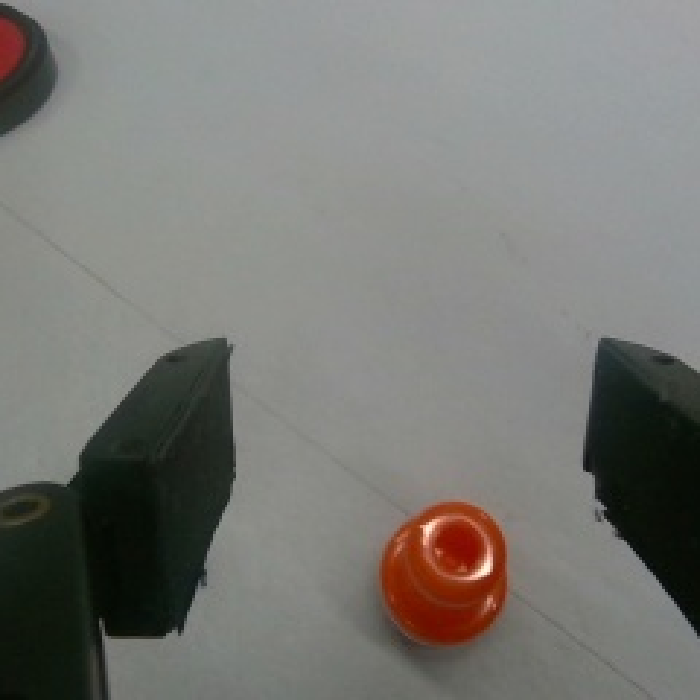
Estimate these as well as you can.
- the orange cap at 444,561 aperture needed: 2.6 centimeters
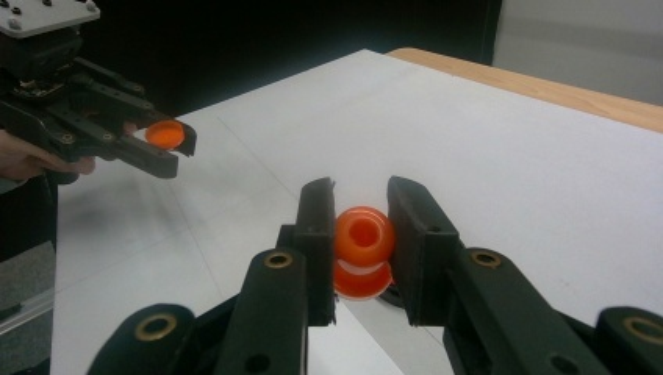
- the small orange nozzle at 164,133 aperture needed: 2.6 centimeters
